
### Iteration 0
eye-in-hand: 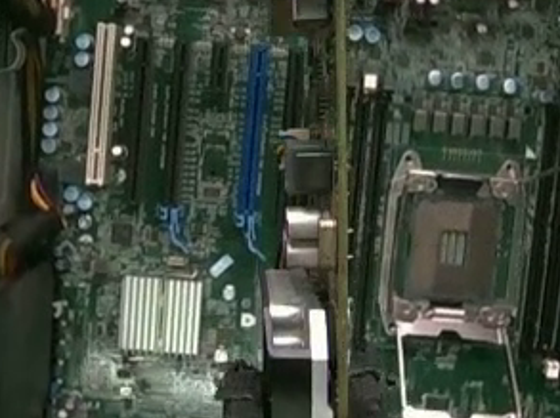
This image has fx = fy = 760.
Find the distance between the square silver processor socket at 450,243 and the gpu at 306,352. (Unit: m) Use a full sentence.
The 3D distance between the square silver processor socket at 450,243 and the gpu at 306,352 comes to 0.304m.
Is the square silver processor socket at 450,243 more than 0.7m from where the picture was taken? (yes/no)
no
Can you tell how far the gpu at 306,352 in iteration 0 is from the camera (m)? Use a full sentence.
From where the picture was taken, the gpu at 306,352 in iteration 0 is about 0.132m away.
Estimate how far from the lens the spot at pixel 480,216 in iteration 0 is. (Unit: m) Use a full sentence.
The distance between the camera and the spot at pixel 480,216 in iteration 0 comes out to 0.421m.

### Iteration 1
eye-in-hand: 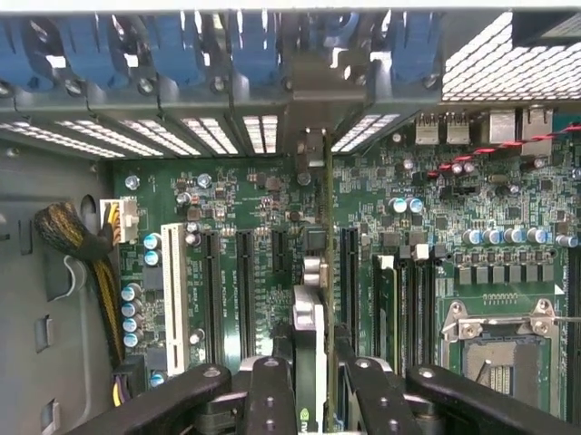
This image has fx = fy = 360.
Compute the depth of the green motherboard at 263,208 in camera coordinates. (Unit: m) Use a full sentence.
The depth of the green motherboard at 263,208 is 0.213m.
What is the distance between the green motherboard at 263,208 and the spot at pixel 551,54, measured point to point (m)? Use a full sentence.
Measured point to point, the green motherboard at 263,208 and the spot at pixel 551,54 are 0.148m apart.
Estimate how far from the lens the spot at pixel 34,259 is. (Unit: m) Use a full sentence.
In camera coordinates, the spot at pixel 34,259 has a depth of 0.148m.

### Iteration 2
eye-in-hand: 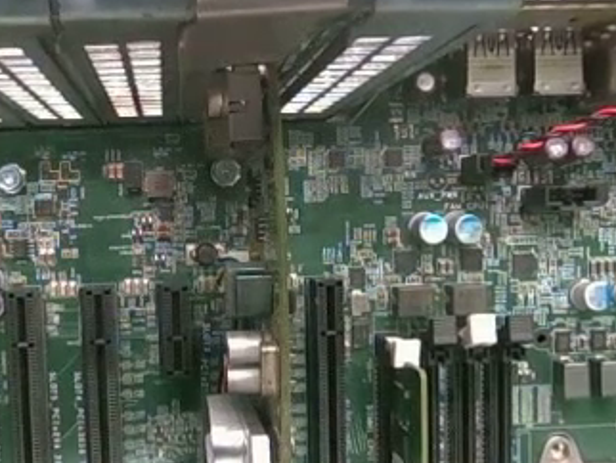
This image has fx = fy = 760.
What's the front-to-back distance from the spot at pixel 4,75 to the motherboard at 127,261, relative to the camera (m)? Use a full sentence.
Relative to the camera, the motherboard at 127,261 is deeper than the spot at pixel 4,75 by 0.076m.
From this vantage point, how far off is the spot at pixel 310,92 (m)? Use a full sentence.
The distance from the camera to the spot at pixel 310,92 is 0.166m.
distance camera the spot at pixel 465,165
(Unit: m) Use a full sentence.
The distance from the camera to the spot at pixel 465,165 is 0.219m.
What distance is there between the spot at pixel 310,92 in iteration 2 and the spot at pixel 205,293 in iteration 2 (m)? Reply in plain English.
Straight-line distance, the spot at pixel 310,92 in iteration 2 to the spot at pixel 205,293 in iteration 2: 0.069m.
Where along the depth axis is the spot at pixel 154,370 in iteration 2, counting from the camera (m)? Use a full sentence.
The range from the camera to the spot at pixel 154,370 in iteration 2 is 0.205m.
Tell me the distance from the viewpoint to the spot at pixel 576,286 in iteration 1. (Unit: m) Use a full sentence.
From the lens, the spot at pixel 576,286 in iteration 1 is about 0.222m away.
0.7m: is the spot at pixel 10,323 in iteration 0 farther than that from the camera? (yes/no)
no
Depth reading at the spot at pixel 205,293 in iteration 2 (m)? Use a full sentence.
From where the picture was taken, the spot at pixel 205,293 in iteration 2 is about 0.207m away.
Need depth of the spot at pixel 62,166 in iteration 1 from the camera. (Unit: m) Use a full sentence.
The depth of the spot at pixel 62,166 in iteration 1 is 0.168m.
